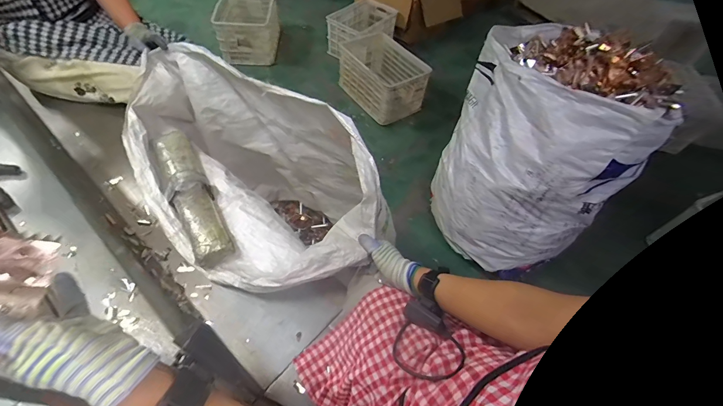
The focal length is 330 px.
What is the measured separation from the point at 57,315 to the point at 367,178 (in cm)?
49.3

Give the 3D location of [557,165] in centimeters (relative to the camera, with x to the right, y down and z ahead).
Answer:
(57.8, -11.0, 97.5)

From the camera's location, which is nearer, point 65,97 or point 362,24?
point 65,97

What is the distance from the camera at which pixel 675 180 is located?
4.110 feet

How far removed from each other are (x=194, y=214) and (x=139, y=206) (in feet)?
0.63

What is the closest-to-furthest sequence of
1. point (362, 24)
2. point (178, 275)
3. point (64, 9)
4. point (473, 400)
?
point (473, 400), point (178, 275), point (64, 9), point (362, 24)

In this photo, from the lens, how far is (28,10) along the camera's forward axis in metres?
0.86

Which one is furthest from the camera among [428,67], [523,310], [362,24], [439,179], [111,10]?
[362,24]

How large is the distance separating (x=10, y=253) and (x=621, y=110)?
1142 mm

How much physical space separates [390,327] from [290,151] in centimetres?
63.1

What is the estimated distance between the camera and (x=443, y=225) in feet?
4.52

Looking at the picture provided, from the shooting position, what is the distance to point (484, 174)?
1.14 metres

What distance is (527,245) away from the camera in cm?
122.5

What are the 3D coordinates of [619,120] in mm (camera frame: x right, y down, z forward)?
(670, -214, 857)

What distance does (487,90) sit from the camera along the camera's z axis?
1.24 metres

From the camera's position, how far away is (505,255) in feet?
4.18

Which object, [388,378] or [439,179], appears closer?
[388,378]

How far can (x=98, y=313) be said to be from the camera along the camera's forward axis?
0.48 m

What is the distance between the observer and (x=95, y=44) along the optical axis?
37.85 inches

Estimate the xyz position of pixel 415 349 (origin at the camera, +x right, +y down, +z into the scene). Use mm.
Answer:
(86, 237, 532)

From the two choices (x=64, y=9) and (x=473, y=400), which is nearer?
(x=473, y=400)

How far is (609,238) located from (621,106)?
0.92 metres

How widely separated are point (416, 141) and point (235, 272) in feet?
5.03
